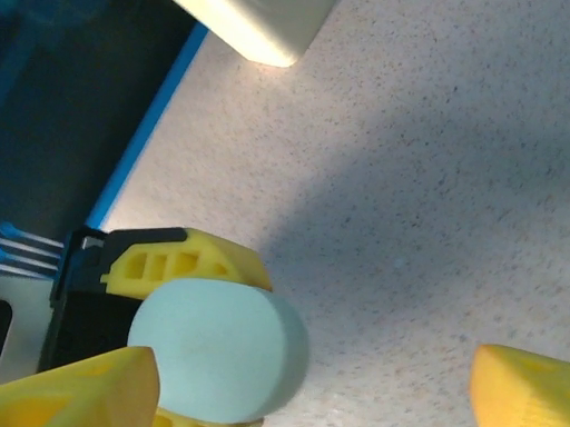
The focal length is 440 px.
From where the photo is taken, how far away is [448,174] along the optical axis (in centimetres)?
33.3

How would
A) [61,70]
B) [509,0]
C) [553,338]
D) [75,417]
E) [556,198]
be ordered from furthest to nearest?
[61,70] > [509,0] > [556,198] > [553,338] > [75,417]

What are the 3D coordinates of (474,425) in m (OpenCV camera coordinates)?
(0.118, 0.131, 0.264)

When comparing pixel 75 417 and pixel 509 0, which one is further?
pixel 509 0

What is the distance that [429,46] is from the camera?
0.386 meters

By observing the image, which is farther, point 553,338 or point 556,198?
point 556,198

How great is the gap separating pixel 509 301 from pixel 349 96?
0.246 m

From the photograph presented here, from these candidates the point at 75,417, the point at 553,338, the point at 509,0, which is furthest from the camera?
the point at 509,0

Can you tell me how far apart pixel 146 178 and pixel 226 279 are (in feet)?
1.653

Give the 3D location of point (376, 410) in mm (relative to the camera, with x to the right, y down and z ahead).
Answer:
(65, 140, 306)

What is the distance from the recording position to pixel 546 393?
0.066 metres

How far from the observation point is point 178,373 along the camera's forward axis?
133 mm

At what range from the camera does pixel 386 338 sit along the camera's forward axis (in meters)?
0.319

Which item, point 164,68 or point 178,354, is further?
point 164,68

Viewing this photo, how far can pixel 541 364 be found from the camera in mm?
78

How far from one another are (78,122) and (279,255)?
421 millimetres

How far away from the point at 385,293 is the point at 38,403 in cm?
28.6

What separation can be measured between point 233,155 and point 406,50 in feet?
0.734

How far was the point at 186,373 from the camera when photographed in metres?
0.132

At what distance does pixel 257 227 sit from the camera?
1.460 feet

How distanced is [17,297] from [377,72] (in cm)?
35.0

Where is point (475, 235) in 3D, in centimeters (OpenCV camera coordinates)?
(13.6, 1.5, 30.3)

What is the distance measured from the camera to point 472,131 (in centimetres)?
33.2
